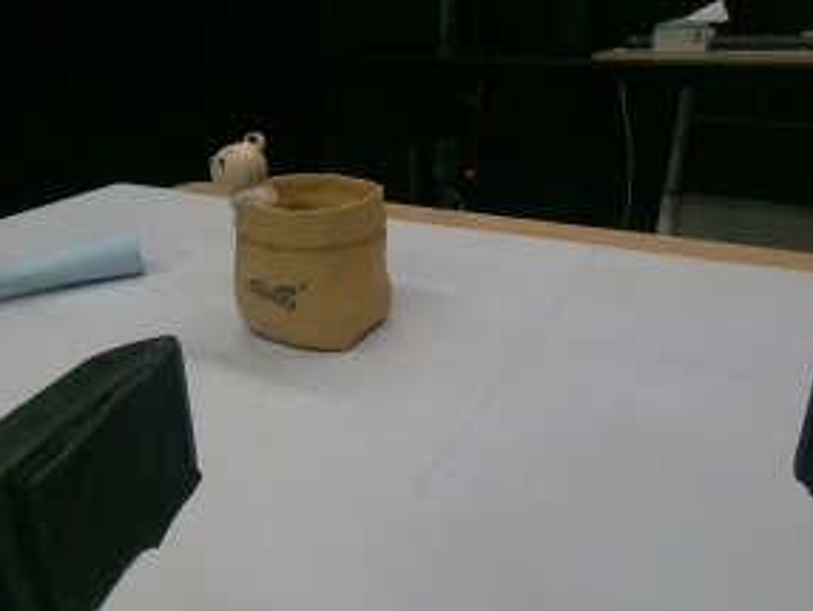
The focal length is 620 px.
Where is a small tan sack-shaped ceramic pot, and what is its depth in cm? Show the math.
Location: (311, 274)
Opposite edges: (237, 261), (385, 261)
Apparent size = 385 - 237 = 148 px
Physical size ~ 7.6 cm
Depth = focal length * physical size / apparent size = 620 * 7.6 / 148 = 31.8 cm
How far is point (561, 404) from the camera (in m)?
0.274
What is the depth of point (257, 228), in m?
0.300
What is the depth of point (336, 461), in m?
0.244
